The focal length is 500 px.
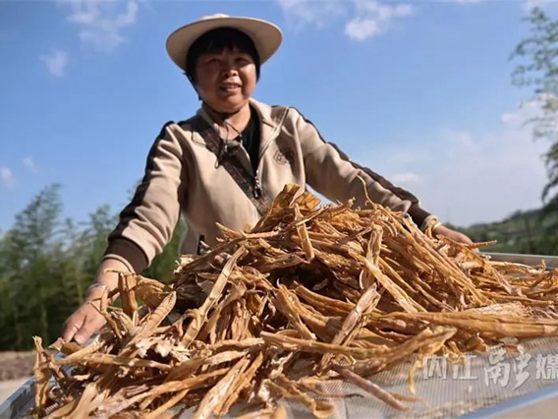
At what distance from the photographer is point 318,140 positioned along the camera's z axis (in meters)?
1.81

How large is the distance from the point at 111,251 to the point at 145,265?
0.12 m

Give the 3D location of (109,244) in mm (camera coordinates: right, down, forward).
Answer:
(-467, 96, 1370)

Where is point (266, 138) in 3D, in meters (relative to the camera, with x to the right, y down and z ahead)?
(-0.04, -0.25, 1.74)

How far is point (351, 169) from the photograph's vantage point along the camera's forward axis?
1.71m

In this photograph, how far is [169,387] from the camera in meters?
0.49

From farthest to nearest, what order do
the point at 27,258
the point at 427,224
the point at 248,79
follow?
the point at 27,258, the point at 248,79, the point at 427,224

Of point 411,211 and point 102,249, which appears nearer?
point 411,211

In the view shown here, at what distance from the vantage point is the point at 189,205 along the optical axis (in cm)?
175

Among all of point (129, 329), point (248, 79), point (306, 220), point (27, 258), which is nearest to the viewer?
point (129, 329)

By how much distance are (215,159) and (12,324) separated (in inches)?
239

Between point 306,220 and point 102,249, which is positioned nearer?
point 306,220

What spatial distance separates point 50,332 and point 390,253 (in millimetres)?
6846

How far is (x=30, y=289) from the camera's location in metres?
6.37

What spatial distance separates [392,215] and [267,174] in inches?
39.0

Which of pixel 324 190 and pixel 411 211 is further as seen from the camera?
pixel 324 190

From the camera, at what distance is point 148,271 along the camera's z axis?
6295 millimetres

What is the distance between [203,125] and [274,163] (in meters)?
0.28

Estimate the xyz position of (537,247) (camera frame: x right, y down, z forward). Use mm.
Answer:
(3240, 473, 6314)

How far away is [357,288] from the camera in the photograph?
25.1 inches

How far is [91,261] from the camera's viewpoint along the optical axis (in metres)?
6.56

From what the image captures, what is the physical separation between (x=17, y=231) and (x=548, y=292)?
22.3 ft

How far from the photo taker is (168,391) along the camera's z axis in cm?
49
